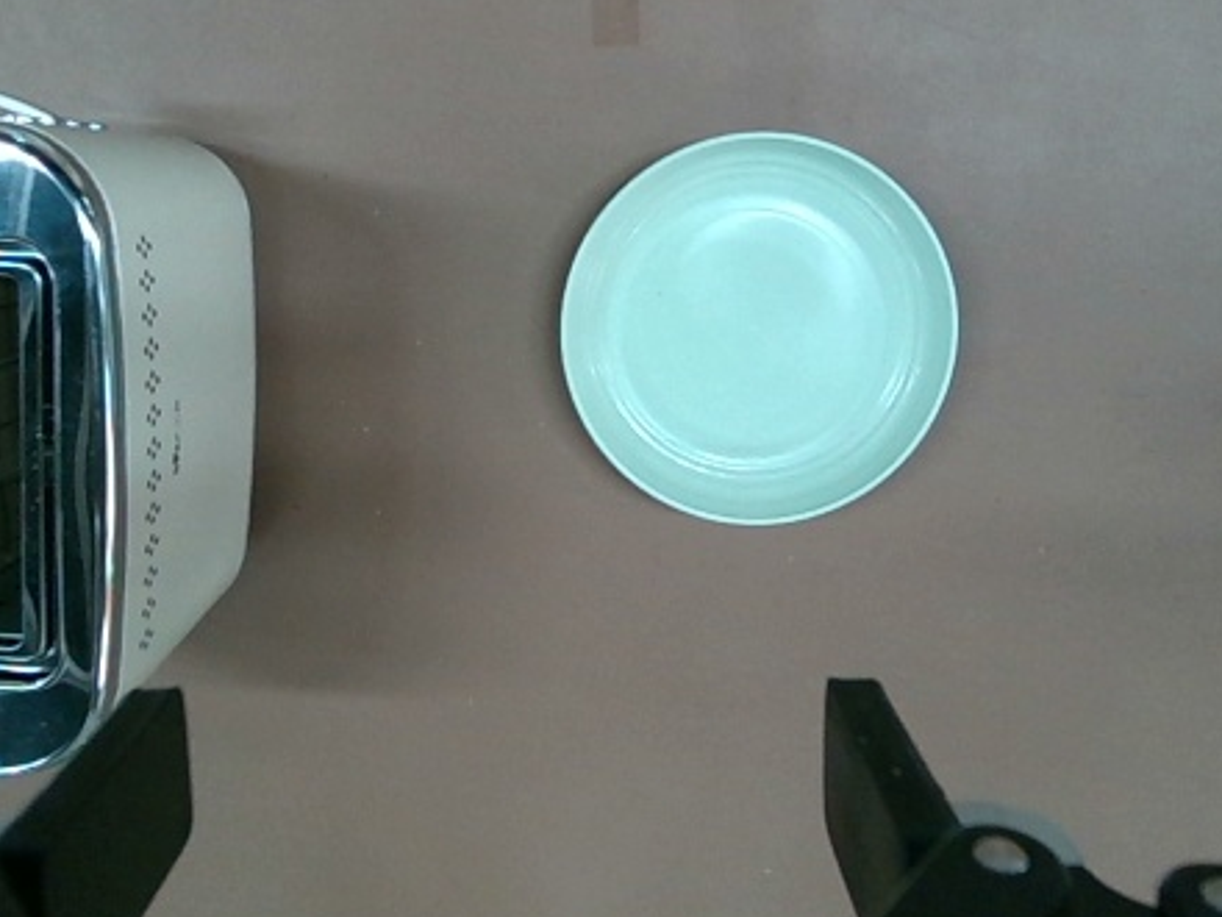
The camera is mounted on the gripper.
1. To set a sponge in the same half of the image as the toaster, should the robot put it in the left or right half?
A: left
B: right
A
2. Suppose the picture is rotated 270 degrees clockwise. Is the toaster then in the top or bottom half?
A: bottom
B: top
A
